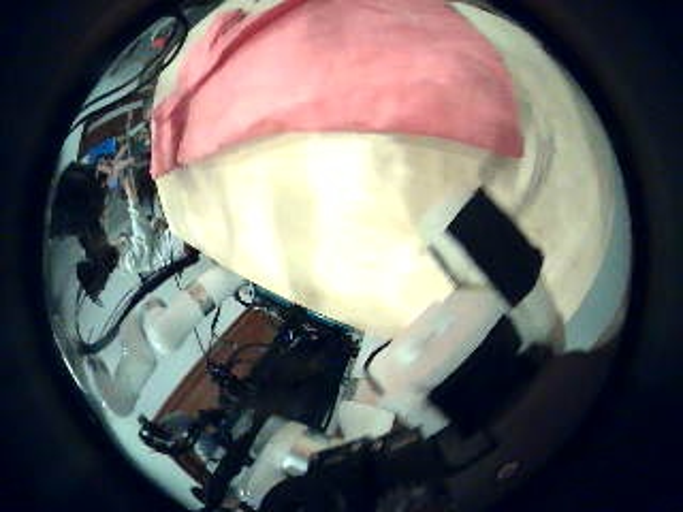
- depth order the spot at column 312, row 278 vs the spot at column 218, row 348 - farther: The spot at column 218, row 348
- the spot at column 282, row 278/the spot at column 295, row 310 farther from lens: The spot at column 295, row 310
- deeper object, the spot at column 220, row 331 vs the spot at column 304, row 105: The spot at column 220, row 331
